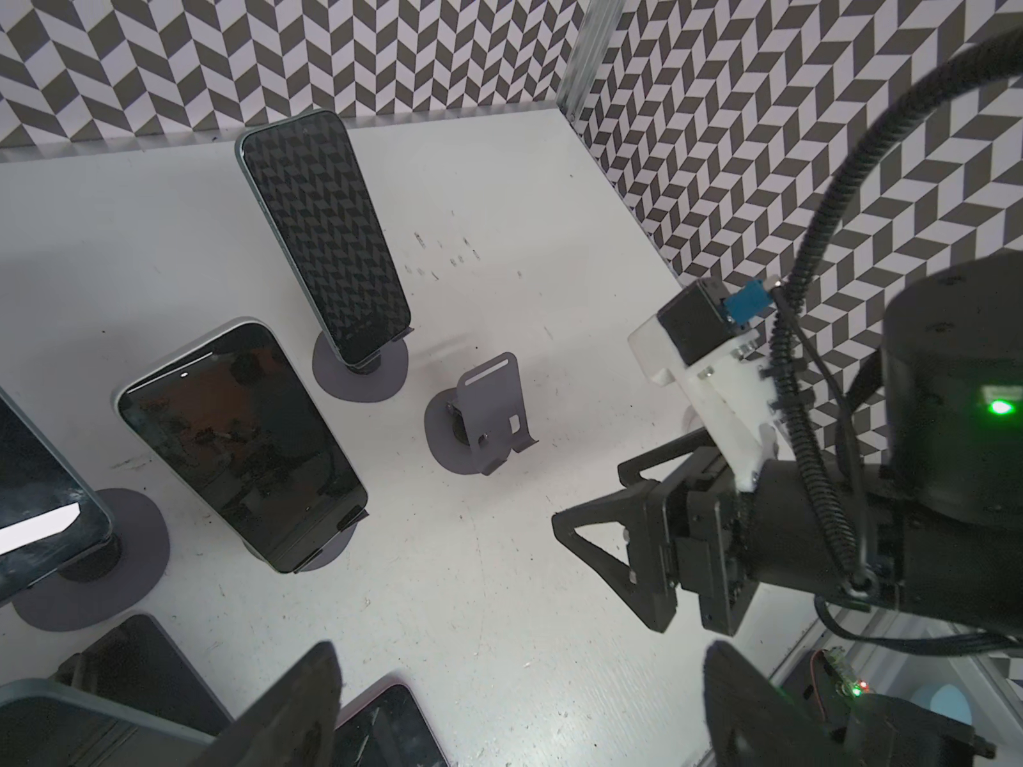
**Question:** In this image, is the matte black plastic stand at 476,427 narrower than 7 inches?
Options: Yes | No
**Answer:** Yes

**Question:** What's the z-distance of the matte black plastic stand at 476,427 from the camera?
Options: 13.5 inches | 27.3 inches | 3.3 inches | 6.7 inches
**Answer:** 13.5 inches

